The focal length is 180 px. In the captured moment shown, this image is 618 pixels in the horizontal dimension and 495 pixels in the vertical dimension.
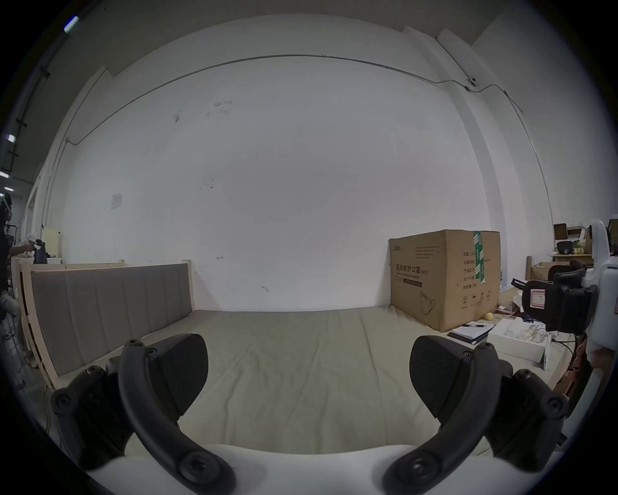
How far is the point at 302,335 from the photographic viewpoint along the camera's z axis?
2.699 ft

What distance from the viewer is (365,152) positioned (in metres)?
1.344

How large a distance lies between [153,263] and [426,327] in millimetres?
2006

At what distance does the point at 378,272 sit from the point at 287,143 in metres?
1.232

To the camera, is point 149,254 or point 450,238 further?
point 149,254

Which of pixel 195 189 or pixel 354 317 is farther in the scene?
pixel 195 189

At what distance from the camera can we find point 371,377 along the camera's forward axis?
1.503ft

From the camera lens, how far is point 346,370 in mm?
517

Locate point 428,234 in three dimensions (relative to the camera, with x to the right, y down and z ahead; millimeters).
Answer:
(630, -71, 833)

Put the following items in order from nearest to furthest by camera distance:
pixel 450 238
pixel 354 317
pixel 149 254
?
pixel 450 238 < pixel 354 317 < pixel 149 254

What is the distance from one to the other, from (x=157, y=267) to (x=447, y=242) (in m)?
1.535

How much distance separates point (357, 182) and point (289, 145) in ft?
2.015

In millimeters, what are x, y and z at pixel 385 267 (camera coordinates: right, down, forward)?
(578, 150, 1311)

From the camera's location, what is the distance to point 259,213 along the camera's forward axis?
1.270 meters

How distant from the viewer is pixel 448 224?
4.504 ft

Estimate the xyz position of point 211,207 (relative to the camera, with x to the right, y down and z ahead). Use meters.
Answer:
(-0.747, -0.312, 1.249)

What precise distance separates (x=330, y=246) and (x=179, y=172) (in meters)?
1.427

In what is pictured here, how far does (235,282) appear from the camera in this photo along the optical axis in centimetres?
123.8

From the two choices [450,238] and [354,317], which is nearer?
[450,238]

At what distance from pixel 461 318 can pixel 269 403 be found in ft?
3.095

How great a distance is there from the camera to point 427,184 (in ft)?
4.504

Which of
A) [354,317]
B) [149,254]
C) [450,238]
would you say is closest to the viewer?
[450,238]

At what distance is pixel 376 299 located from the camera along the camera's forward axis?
4.248ft
